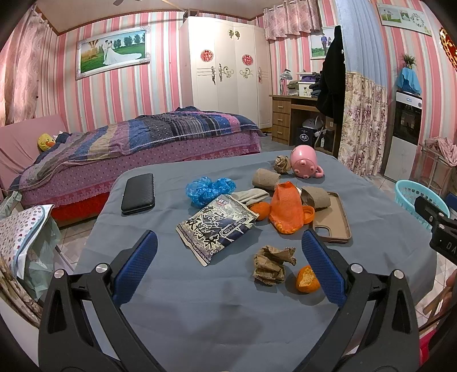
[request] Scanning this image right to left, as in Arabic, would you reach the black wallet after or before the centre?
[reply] After
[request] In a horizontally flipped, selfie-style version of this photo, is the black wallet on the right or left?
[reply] Right
